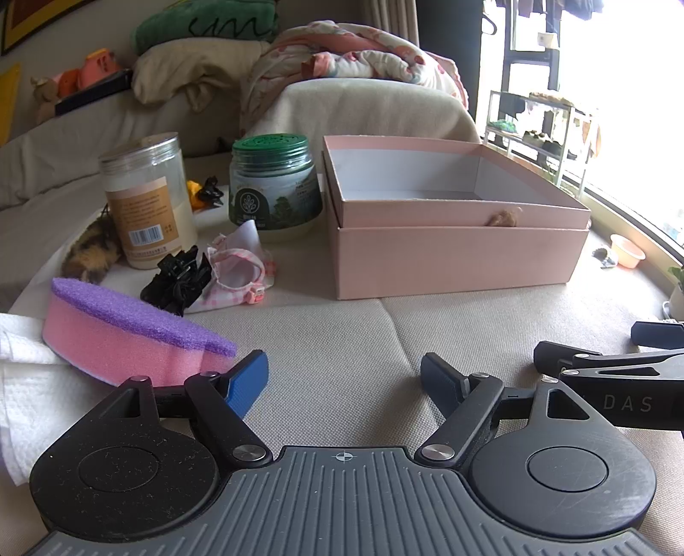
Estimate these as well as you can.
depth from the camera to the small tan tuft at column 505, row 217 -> 18.3 centimeters
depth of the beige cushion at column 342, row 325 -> 18.8 centimeters
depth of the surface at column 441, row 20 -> 67.4 centimeters
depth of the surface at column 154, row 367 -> 11.4 centimeters
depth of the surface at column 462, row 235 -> 18.6 centimeters
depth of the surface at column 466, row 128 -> 37.1 centimeters
